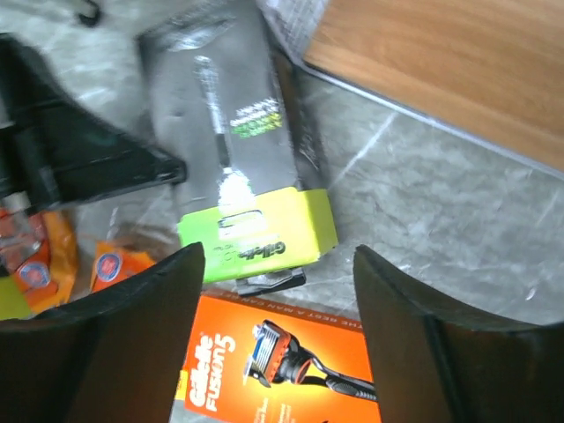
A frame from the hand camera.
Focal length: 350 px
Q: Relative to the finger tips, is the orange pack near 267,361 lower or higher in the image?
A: lower
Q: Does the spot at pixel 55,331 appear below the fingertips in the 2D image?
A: yes
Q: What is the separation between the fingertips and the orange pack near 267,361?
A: 15.4 cm
